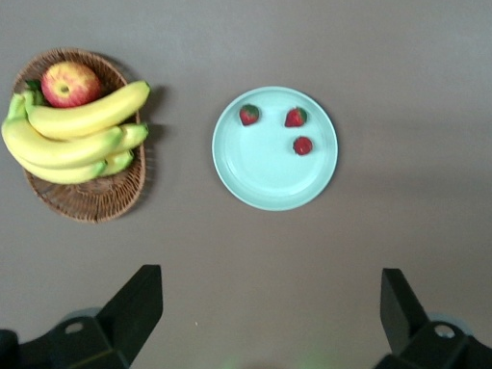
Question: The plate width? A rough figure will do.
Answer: Roughly 20 centimeters.

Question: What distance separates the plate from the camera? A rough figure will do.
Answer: It's about 62 centimeters away.

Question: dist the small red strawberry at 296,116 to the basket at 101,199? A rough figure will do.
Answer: roughly 36 centimeters

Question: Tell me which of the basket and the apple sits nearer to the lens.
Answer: The apple is closer to the camera.

